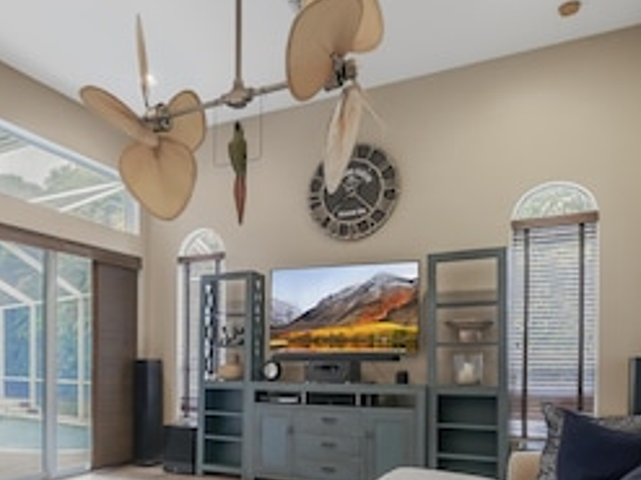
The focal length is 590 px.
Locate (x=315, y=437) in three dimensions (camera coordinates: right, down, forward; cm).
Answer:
(-8, 171, 481)

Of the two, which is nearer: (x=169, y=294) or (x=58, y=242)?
(x=58, y=242)

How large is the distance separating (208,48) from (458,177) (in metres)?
2.24

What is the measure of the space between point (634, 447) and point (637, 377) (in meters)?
1.96

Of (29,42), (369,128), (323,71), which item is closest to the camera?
(323,71)

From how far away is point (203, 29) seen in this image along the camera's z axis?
4481 mm

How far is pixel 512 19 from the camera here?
478 centimetres

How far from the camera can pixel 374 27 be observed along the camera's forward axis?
2562mm

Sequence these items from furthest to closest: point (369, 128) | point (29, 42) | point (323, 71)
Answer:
1. point (369, 128)
2. point (29, 42)
3. point (323, 71)

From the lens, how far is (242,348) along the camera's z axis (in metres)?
5.38

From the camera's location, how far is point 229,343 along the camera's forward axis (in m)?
5.45

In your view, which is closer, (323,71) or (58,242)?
(323,71)

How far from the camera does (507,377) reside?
15.1 ft

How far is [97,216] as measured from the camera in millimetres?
5660

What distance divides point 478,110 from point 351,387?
96.6 inches

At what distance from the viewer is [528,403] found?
4.76 m

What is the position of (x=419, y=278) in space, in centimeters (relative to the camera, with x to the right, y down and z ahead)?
(75, 39, 509)

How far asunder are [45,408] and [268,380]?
2068 millimetres

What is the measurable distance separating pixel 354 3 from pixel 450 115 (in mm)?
3285

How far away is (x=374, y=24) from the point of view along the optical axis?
101 inches

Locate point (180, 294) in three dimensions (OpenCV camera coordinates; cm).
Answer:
(-151, 61, 597)

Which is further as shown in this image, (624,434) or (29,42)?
(29,42)

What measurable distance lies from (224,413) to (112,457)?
1.28 meters
